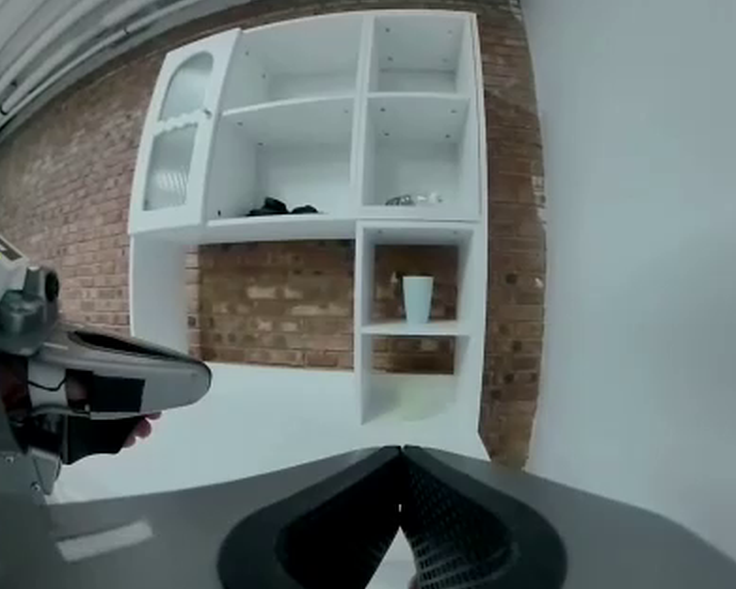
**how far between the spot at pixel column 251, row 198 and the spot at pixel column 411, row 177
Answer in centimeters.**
53.4

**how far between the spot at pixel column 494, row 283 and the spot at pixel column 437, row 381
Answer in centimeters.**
39.0

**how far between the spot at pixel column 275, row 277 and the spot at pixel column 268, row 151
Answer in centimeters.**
44.6

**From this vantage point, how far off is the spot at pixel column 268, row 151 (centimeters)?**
94.2

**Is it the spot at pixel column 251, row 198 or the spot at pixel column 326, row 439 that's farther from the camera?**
spot at pixel column 251, row 198

